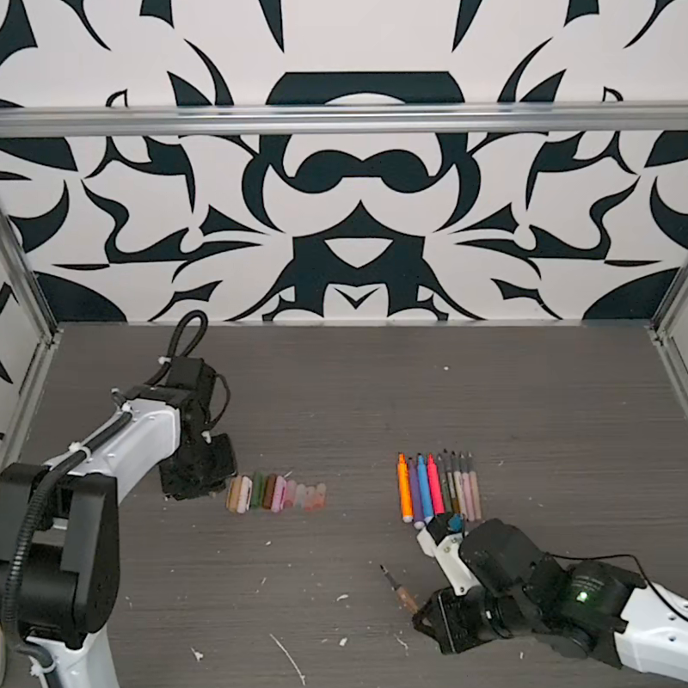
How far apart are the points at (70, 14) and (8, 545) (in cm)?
70.7
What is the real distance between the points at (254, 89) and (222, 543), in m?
0.66
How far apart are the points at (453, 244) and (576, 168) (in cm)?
22.8
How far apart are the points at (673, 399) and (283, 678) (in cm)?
81.9
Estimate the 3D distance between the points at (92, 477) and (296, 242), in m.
0.72
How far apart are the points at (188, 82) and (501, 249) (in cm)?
59.0
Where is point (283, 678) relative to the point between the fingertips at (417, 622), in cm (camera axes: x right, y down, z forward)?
-16.7, 8.6, 3.8
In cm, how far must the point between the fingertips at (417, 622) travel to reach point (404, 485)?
24.7
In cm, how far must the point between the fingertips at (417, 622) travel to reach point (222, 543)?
31.8
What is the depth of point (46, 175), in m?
1.04
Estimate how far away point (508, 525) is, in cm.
62.6
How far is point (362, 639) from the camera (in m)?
0.86
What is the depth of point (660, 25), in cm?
86.5
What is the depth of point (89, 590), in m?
0.51
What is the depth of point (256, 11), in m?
0.85
